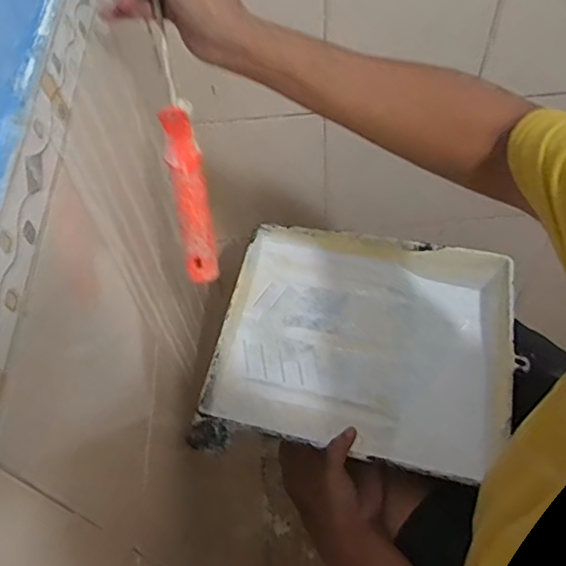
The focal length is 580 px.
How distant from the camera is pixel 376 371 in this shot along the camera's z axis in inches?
27.55

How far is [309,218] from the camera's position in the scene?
0.928m

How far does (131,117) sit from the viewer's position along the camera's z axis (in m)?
0.555

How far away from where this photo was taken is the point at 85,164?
1.395 ft

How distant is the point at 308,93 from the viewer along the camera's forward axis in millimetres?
437

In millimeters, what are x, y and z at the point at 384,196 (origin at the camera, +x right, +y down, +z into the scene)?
(156, -133, 885)

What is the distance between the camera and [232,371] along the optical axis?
2.263 ft

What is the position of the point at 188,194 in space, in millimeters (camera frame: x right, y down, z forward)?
(-82, -78, 502)

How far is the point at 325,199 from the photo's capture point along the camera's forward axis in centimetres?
90.6

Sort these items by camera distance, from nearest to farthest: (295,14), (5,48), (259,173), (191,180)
1. (5,48)
2. (191,180)
3. (295,14)
4. (259,173)

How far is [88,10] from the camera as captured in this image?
0.446 m

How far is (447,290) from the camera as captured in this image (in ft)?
2.522

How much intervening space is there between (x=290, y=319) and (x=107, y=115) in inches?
13.91

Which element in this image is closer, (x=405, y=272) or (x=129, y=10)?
(x=129, y=10)

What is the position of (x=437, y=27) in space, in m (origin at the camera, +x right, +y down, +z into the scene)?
(0.178, -0.294, 0.662)

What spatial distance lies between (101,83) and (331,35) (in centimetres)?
29.7

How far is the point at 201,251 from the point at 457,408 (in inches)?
14.36

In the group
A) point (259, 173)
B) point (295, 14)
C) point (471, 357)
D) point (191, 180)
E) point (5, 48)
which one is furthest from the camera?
point (259, 173)

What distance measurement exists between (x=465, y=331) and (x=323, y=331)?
182 mm

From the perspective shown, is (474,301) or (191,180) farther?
(474,301)

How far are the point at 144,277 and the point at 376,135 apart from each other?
27.5 centimetres

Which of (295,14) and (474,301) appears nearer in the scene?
(295,14)

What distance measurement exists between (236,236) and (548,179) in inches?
24.40
